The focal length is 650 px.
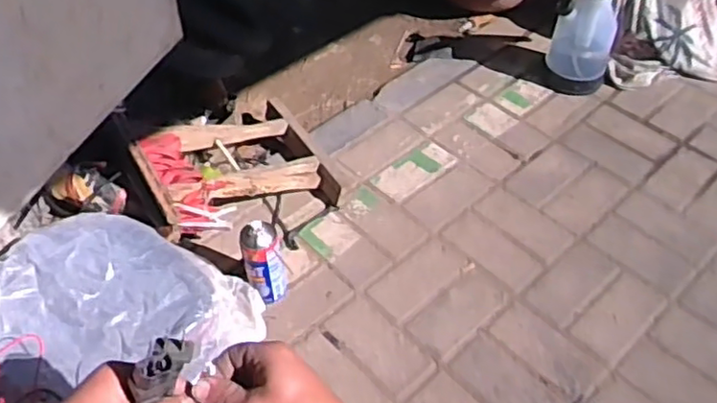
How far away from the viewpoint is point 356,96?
1.56m

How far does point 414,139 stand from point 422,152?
1.58 inches

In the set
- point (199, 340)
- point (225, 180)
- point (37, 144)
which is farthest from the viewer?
point (225, 180)

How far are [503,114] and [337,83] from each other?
1.362ft

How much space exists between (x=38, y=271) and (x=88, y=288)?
0.294ft

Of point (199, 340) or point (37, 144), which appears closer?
point (37, 144)

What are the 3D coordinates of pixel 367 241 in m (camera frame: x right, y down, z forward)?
(0.017, 0.076, 1.242)

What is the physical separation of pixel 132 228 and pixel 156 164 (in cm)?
15.7

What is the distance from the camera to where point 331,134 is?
4.720 feet

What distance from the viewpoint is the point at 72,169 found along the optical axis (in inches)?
47.28

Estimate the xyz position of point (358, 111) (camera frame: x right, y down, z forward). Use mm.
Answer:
(-1, -206, 1498)

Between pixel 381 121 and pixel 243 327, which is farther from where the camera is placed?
pixel 381 121

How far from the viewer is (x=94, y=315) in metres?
1.02

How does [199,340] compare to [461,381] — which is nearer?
[199,340]

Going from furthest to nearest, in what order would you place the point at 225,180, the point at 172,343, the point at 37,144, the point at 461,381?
the point at 225,180 > the point at 461,381 > the point at 37,144 > the point at 172,343

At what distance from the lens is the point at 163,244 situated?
1089 mm

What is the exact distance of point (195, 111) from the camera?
4.899ft

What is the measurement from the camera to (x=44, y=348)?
98.1cm

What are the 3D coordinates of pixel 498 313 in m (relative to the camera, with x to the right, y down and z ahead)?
(0.253, 0.201, 1.175)

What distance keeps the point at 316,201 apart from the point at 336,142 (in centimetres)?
17.3

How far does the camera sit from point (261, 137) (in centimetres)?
137.8

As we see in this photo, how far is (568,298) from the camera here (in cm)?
115.0

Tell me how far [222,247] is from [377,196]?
0.32m
